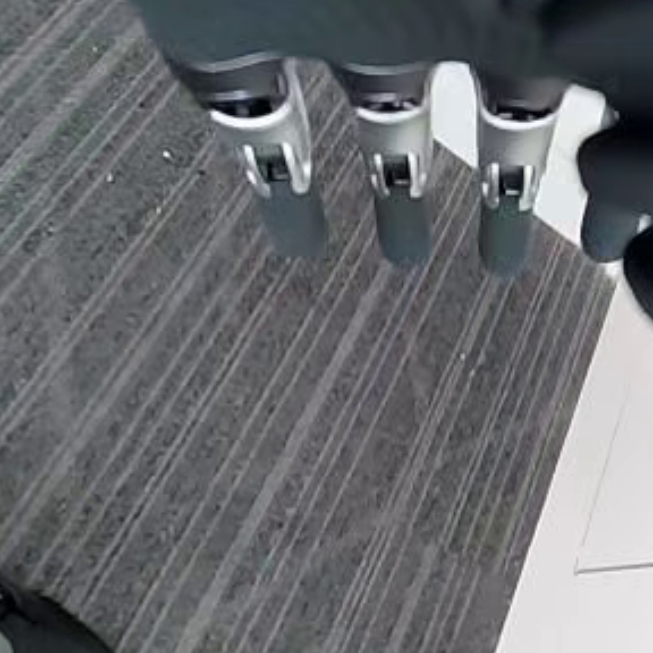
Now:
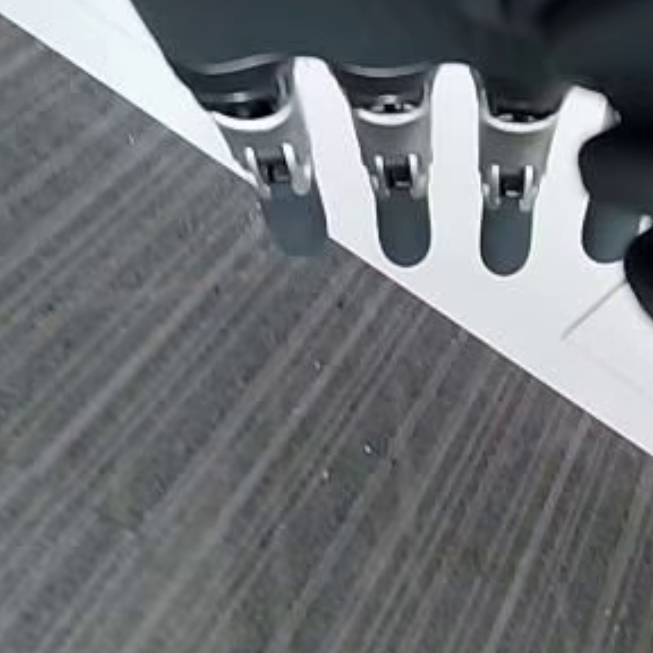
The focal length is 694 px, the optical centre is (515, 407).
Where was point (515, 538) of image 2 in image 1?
[356, 272]
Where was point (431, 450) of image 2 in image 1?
hidden
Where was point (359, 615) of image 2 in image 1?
[159, 336]
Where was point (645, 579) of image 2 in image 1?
[507, 327]
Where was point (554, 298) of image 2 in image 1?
out of view
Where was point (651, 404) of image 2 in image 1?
hidden
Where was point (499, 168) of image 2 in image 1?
on the gripper
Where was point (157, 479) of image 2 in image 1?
out of view
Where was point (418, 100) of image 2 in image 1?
on the gripper
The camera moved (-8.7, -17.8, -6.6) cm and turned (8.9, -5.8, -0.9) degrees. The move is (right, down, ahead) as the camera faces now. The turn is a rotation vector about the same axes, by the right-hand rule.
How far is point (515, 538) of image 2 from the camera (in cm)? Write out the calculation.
In image 1: (356, 272)
Lens distortion: small
With the camera's turn undone = (356, 272) rotated by (-8.9, 5.8, 0.9) degrees = (432, 381)
Disparity in y = 381 - 538 = -157 px
Pixels from centre = 381 - 407 = -26 px
Depth = (focal length * move down - pixels from centre * move ahead) / disparity = (694 * (-17.8) - (-26) * (-6.6)) / (-157) = (-12353.2 - 171.6) / (-157) = -12524.8 / (-157) = 79.8 cm
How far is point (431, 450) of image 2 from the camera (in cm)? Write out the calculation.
In image 1: hidden, so can't triangulate
Depth ~ 79.8 cm
